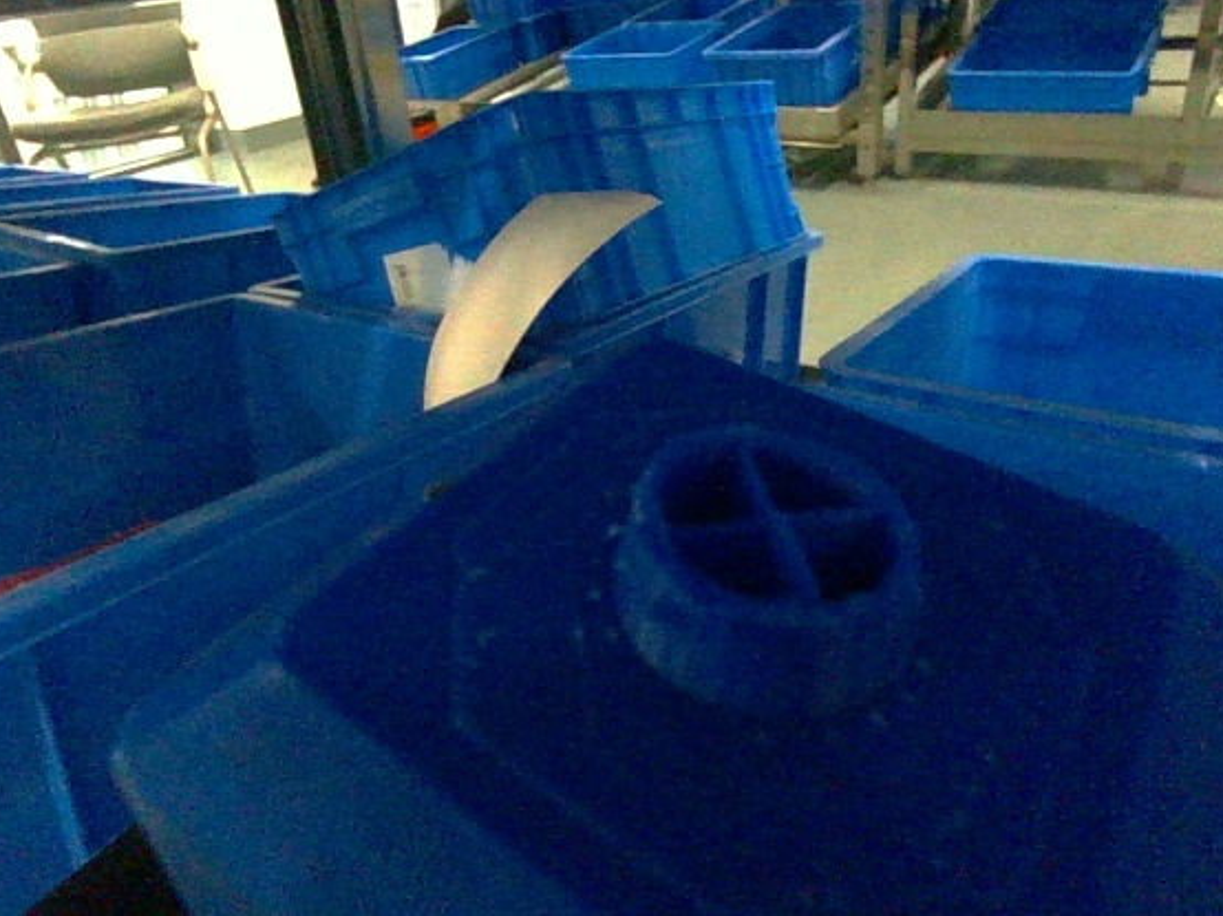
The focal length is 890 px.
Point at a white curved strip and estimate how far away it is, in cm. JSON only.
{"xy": [511, 288], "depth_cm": 55.9}
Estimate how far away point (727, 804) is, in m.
0.067
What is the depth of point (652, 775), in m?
0.069
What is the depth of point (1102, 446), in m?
0.438
